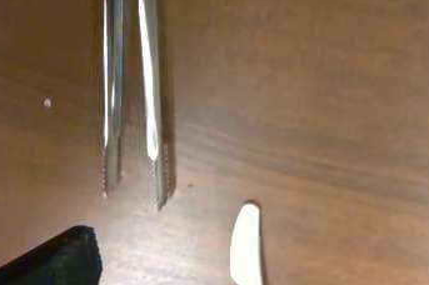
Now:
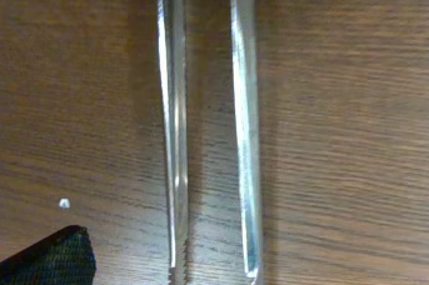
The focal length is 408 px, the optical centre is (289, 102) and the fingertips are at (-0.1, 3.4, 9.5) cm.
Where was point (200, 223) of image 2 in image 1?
[130, 125]
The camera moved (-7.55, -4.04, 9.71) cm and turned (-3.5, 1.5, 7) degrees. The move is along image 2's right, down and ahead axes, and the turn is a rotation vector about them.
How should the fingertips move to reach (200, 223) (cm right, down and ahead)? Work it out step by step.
Same point in image 1: (130, 125)
Lens distortion: small
Without the rotation = (130, 125) rotated by (3.5, -1.5, -7) degrees = (121, 120)
Shift in y = 120 - 223 = -103 px
Pixels from centre = 120 - 102 = 18 px
Depth = (focal length * move down - pixels from centre * move ahead) / shift = (408 * (-4.04) - 18 * 9.71) / (-103) = (-1648.32 - 174.78) / (-103) = -1823.1 / (-103) = 17.7 cm
Right of the camera = (x - centre x) * depth / focal length = (200 - 289) * 17.7 / 408 = -3.9 cm
Down from the camera = (y - centre y) * depth / focal length = (223 - 102) * 17.7 / 408 = 5.2 cm
Offset = (right, down, depth) - fingertips = (-3.9, 5.2, 17.7) - (-0.1, 3.4, 9.5) = (-3.8, 1.8, 8.2) cm
Between the fingers? no
